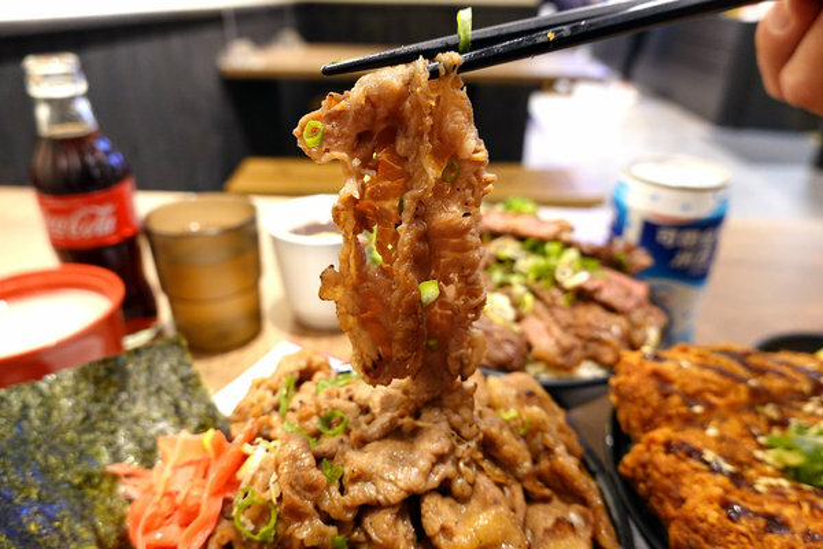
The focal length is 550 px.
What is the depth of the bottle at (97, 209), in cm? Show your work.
Edges: (50, 54), (129, 333)
Real size ≈ 19.9 cm
Apparent size = √((129 − 50)² + (333 − 54)²) = 290 px
Distance = focal length × real size / apparent size = 550 × 19.9 / 290 = 37.7 cm
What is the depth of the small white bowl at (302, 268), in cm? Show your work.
Edges: (299, 197), (317, 330)
Real size ≈ 10.2 cm
Apparent size = √((317 − 299)² + (330 − 197)²) = 134 px
Distance = focal length × real size / apparent size = 550 × 10.2 / 134 = 41.9 cm
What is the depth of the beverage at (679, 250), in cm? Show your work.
Edges: (713, 163), (663, 344)
Real size ≈ 12.6 cm
Apparent size = √((713 − 663)² + (344 − 163)²) = 188 px
Distance = focal length × real size / apparent size = 550 × 12.6 / 188 = 36.9 cm
